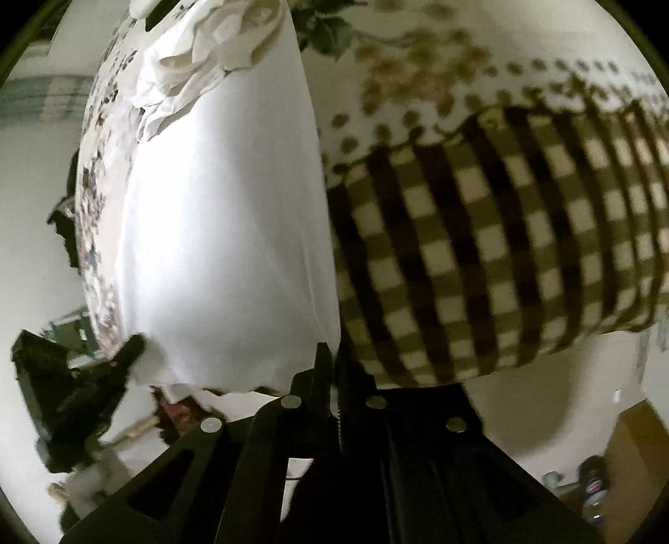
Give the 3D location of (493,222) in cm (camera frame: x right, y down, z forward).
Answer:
(8.1, -3.0, 10.6)

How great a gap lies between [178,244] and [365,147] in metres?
0.145

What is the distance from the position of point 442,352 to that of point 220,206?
15.8 centimetres

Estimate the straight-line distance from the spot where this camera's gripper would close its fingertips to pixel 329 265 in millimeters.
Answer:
45

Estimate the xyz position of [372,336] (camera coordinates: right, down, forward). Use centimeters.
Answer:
(2.6, 3.2, 15.2)

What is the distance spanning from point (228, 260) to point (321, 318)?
68 mm

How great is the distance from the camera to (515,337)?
11.5 centimetres

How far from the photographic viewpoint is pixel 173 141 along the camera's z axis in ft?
0.511

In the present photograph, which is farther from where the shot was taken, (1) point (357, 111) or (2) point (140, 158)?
(2) point (140, 158)

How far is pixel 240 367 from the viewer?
162 mm

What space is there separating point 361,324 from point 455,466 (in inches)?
4.27

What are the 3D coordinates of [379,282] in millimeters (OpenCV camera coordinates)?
(28, -1, 142)

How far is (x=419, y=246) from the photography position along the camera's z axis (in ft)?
0.419

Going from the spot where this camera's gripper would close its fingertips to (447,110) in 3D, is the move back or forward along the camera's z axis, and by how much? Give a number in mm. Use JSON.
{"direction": "back", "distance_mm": 25}

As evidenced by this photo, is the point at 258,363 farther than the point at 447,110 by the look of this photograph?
Yes

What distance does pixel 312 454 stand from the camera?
66 millimetres

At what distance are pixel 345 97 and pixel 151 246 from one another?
0.644 feet

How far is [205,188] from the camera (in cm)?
14.5

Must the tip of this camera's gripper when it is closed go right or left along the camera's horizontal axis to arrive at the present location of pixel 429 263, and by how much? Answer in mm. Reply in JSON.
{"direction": "right", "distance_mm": 51}

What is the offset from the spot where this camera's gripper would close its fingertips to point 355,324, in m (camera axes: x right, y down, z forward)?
(0.014, -0.011, 0.025)

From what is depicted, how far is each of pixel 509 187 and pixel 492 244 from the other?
0.101 feet

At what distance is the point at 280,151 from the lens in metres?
0.127

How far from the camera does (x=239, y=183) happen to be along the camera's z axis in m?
0.135

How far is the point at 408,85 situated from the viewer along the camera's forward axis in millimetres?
109
